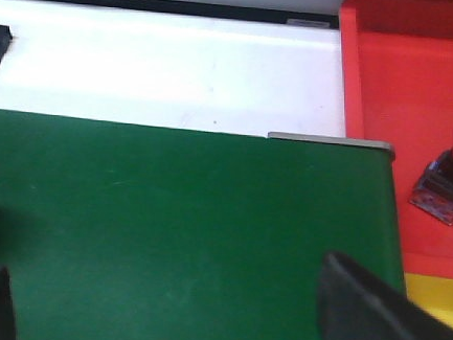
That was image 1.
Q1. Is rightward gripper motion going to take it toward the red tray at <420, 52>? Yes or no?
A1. Yes

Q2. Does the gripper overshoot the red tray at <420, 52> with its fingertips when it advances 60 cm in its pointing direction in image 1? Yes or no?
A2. Yes

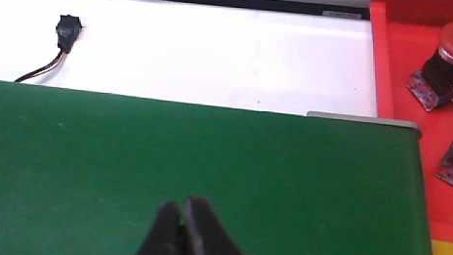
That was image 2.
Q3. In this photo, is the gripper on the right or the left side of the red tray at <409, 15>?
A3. Left

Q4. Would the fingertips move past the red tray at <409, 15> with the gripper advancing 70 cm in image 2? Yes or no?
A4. Yes

